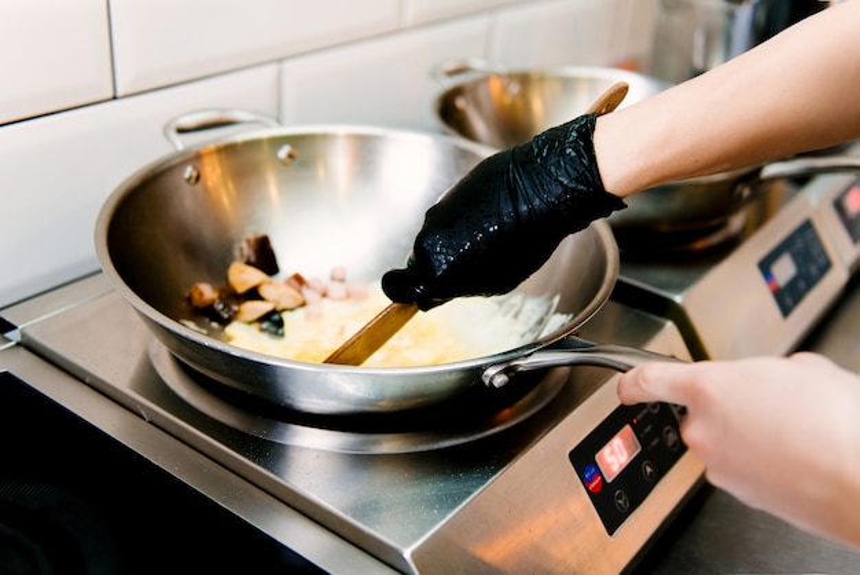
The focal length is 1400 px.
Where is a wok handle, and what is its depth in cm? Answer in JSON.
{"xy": [572, 358], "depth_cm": 83.5}
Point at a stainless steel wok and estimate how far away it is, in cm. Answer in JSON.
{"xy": [313, 238], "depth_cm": 109.3}
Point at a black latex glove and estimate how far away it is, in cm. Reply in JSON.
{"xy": [506, 219], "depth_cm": 86.7}
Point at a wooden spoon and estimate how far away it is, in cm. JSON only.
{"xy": [405, 312], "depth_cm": 92.6}
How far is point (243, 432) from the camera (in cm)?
88.8
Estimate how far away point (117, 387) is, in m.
0.914
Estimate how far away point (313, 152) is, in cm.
108.2
